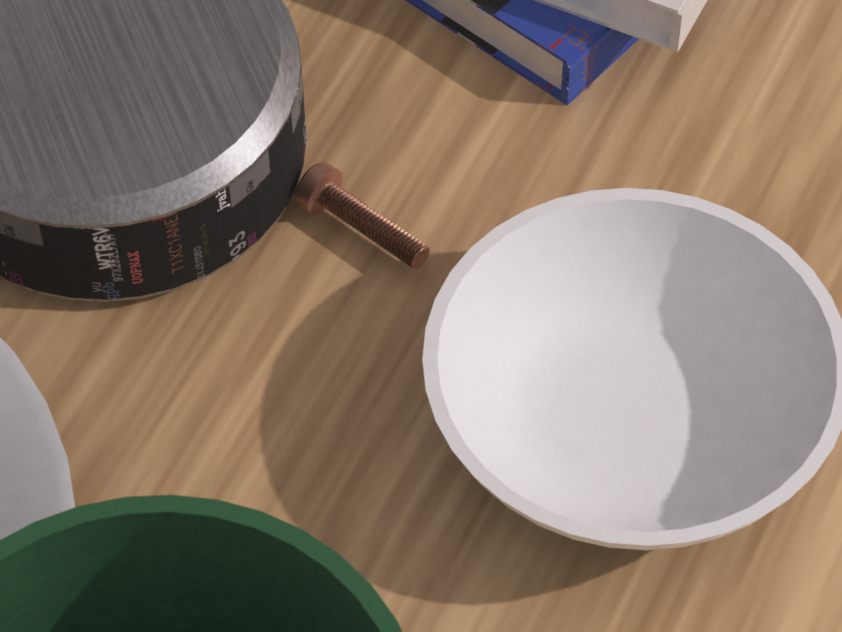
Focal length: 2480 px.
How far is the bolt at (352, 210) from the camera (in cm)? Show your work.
Actual size ≈ 3.3 cm
Edge pixels: (302, 177), (426, 259)
Size in pixels = √((426 − 302)² + (259 − 177)²) = 149 px
Depth = focal length × actual size ÷ size in pixels = 2480 × 3.3 ÷ 149 = 54.9 cm
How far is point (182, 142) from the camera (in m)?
0.51
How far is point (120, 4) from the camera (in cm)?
53.6
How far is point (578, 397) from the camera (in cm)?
51.5
